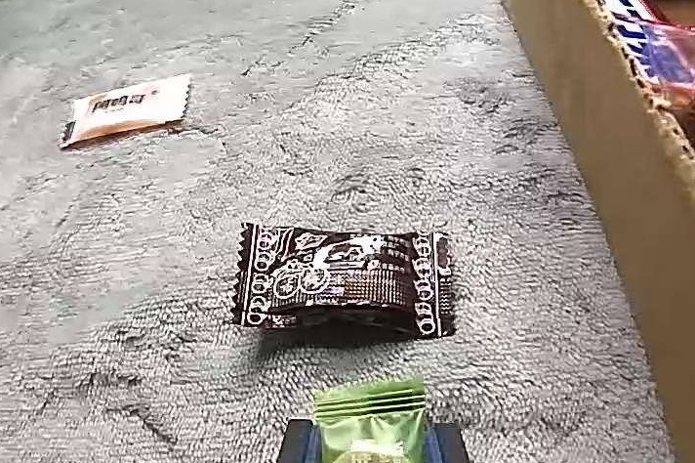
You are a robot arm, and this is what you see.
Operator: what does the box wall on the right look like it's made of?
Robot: It looks like corrugated cardboard.
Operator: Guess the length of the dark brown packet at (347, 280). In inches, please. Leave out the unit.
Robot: 2.1
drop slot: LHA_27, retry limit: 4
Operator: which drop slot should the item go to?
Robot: It should go to drop slot LHA_27.
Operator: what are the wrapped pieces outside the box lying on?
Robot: a grey fuzzy cloth
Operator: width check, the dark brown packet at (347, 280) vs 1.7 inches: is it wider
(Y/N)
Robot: N
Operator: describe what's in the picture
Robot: A dark brown patterned wrapper sits mid-frame on a grey fuzzy cloth, with a pale orange and white packet behind it on the left, a green packet at the gripper at the bottom, and a cardboard box with colourful packets on the right.
